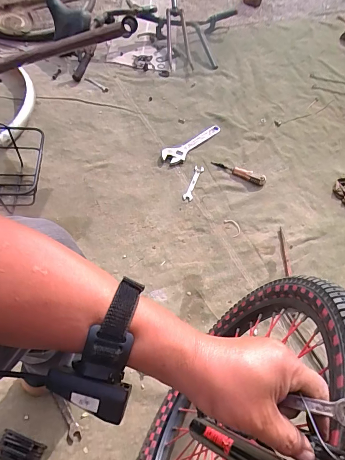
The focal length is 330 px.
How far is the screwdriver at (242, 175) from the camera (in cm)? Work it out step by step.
Opposite edges: (211, 164), (265, 182)
Actual size across the line of sight: about 18.6 cm
Size in pixels = sqrt((265 - 211)^2 + (182 - 164)^2) = 57 px
Distance from the camera = focal length * actual size / size in pixels = 330 * 18.6 / 57 = 107.7 cm
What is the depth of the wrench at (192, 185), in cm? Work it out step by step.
Opposite edges: (201, 166), (187, 200)
Actual size across the line of sight: about 11.6 cm
Size in pixels = sqrt((201 - 187)^2 + (200 - 166)^2) = 37 px
Distance from the camera = focal length * actual size / size in pixels = 330 * 11.6 / 37 = 103.5 cm
